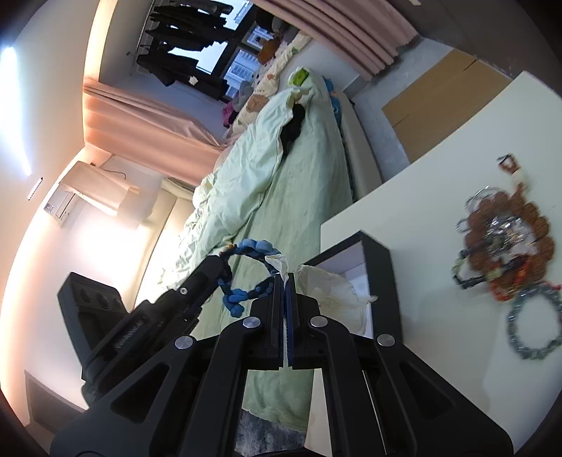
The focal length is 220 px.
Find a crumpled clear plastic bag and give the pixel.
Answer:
[330, 292]

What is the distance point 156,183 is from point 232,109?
4.276ft

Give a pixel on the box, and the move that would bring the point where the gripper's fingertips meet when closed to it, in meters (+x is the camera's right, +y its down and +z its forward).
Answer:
[383,253], offset (0.114, -0.004, 0.095)

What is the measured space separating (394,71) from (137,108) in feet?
7.355

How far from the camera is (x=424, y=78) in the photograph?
81.1cm

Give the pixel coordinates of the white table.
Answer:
(439, 176)

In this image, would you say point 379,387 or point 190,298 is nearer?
point 379,387

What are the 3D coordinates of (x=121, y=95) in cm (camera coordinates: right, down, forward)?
(-156.6, -126.4, 137.2)

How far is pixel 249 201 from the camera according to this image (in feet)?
2.547

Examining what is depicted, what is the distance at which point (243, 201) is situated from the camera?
0.778 meters

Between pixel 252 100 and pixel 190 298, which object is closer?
pixel 190 298

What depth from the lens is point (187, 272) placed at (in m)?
1.260

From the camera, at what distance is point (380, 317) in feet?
0.546

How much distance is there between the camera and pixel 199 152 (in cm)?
205.7

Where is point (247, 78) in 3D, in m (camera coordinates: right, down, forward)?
(-0.431, -1.842, 2.249)

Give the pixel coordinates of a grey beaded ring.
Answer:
[534,323]

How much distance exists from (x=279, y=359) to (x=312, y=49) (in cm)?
176.9

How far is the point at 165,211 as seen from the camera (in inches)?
89.74

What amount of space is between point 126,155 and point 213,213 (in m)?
1.954

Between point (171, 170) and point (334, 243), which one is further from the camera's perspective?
point (171, 170)

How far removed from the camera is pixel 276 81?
57.21 inches
